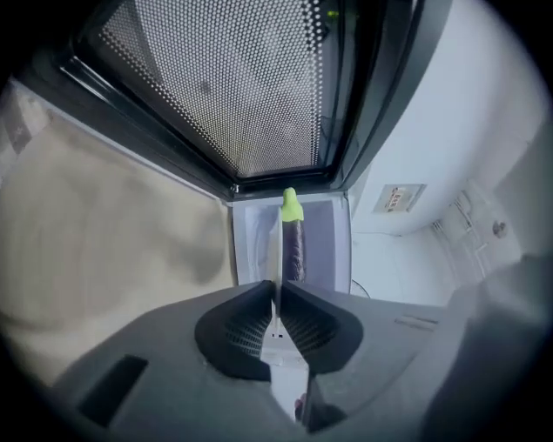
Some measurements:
The eggplant at (293, 245) is at a depth of 13.3 cm.
The estimated depth of the spot at (250, 278) from the camera is 27.7 cm.
The distance from the camera to the spot at (275, 186) minus the distance to the spot at (300, 263) comes out to 7.8 cm.
A string stretched from the spot at (374, 245) to the spot at (219, 178) would measure 193.2 cm.
